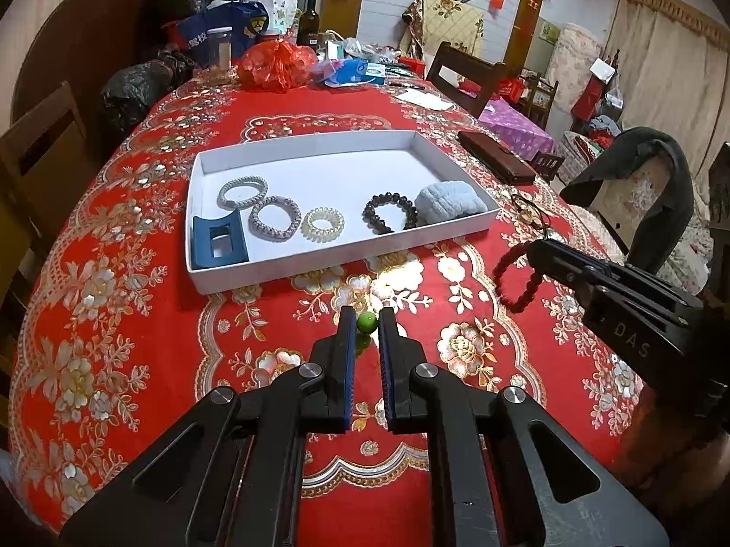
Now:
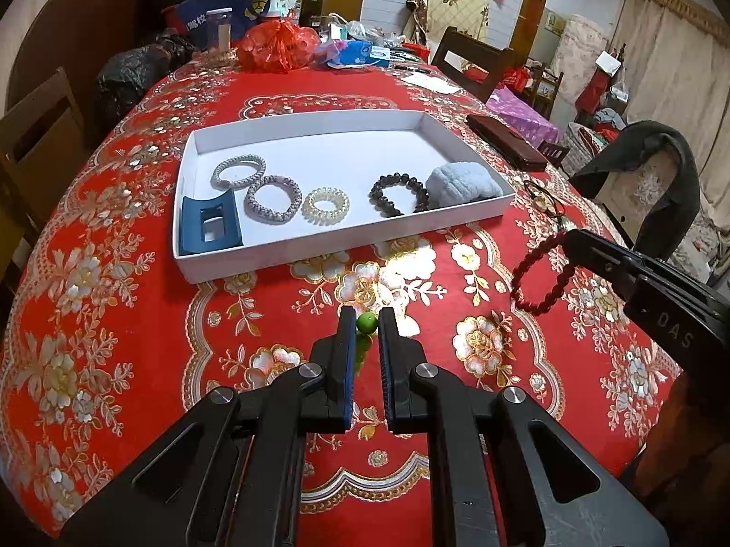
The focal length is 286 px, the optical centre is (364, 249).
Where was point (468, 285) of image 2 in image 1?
[452, 294]
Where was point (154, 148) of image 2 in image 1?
[161, 167]
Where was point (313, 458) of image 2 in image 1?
[311, 447]
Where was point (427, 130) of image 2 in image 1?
[418, 149]
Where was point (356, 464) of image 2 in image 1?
[349, 453]
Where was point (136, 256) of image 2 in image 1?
[149, 269]
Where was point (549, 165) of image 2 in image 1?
[538, 177]
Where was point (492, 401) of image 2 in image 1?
on the gripper
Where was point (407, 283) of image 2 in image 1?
[396, 293]
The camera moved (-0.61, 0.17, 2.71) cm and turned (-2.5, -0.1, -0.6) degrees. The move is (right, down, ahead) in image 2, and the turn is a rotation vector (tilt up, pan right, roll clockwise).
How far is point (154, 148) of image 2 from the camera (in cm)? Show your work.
Same point in image 1: (161, 167)
Lens distortion: too large to triangulate
Depth: about 31.2 cm
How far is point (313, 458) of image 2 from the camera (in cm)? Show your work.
Same point in image 1: (311, 447)
Lens distortion: too large to triangulate
Depth: about 13.4 cm
